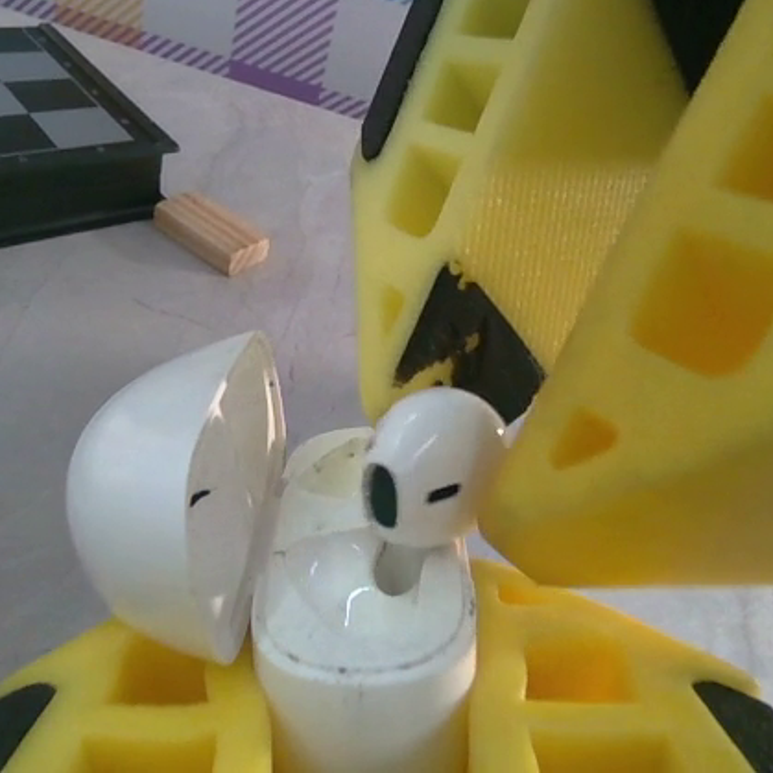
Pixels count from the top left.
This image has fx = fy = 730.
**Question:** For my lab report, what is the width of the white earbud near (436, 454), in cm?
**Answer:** 1.1 centimeters

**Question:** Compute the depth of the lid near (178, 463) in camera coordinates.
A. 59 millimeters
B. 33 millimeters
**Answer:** A

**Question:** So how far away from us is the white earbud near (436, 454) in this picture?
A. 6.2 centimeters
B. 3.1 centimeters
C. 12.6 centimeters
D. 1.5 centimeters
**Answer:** A

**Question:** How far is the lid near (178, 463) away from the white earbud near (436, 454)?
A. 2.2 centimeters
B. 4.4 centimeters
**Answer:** A

